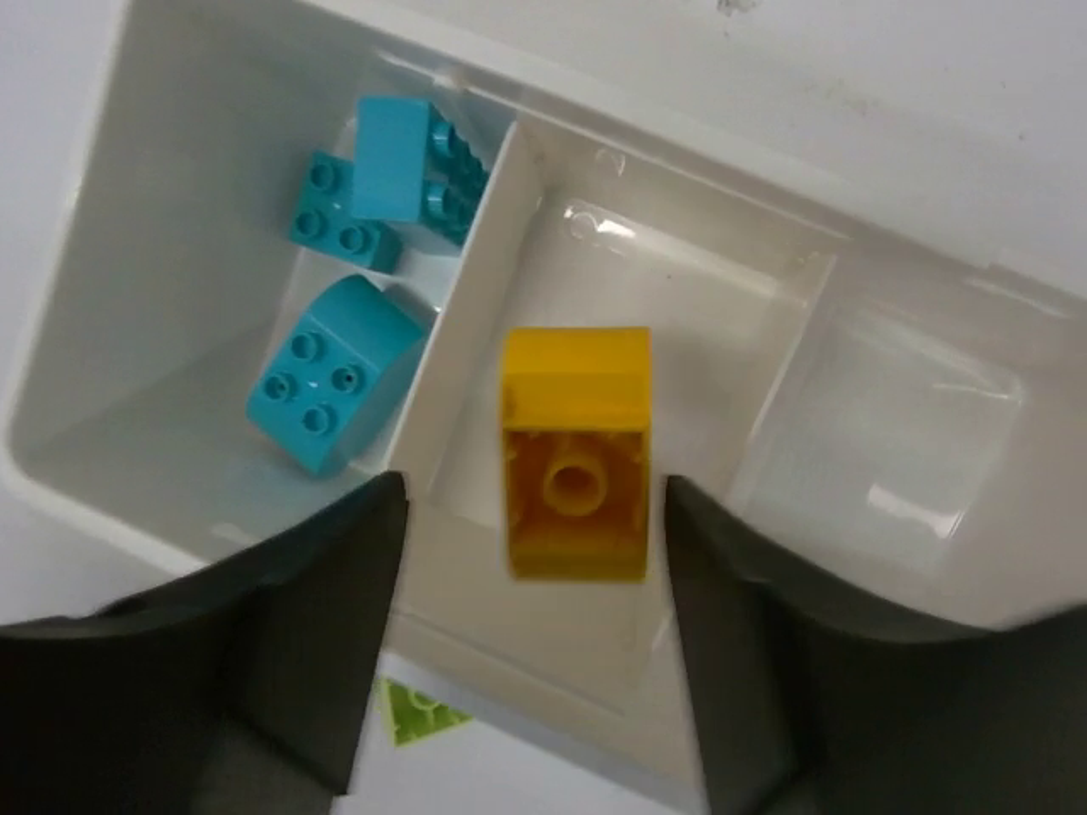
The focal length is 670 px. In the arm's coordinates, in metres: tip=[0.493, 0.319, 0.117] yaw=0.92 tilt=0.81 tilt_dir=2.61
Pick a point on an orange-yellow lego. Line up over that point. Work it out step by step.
Orange-yellow lego: at (574, 398)
Spot straight below the gripper: (532, 488)
Offset right in the image ≈ 0.011 m
Offset up in the image ≈ 0.021 m
Image right, in the arm's axes = (cos(yaw), sin(yaw)) = (cos(0.92), sin(0.92)) = (0.606, 0.796)
Image up, in the arm's axes = (-sin(yaw), cos(yaw)) = (-0.796, 0.606)
Move = offset right × image right + offset up × image up = 0.011 × (0.606, 0.796) + 0.021 × (-0.796, 0.606) = (-0.010, 0.021) m
Target = tip + move = (0.493, 0.319) + (-0.010, 0.021) = (0.483, 0.340) m
Distance to move = √((-0.010)² + 0.021²) = 0.023 m
Already lined up (within 0.02 m)? 0.023 ≥ 0.02, so no
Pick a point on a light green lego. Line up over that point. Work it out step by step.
Light green lego: at (413, 717)
Spot straight below the gripper: (532, 488)
Offset right in the image ≈ -0.055 m
Offset up in the image ≈ -0.097 m
Image right, in the arm's axes = (cos(yaw), sin(yaw)) = (cos(0.92), sin(0.92)) = (0.606, 0.796)
Image up, in the arm's axes = (-sin(yaw), cos(yaw)) = (-0.796, 0.606)
Move = offset right × image right + offset up × image up = -0.055 × (0.606, 0.796) + (-0.097) × (-0.796, 0.606) = (0.044, -0.103) m
Target = tip + move = (0.493, 0.319) + (0.044, -0.103) = (0.537, 0.216) m
Distance to move = √(0.044² + (-0.103)²) = 0.112 m
Already lined up (within 0.02 m)? 0.112 ≥ 0.02, so no
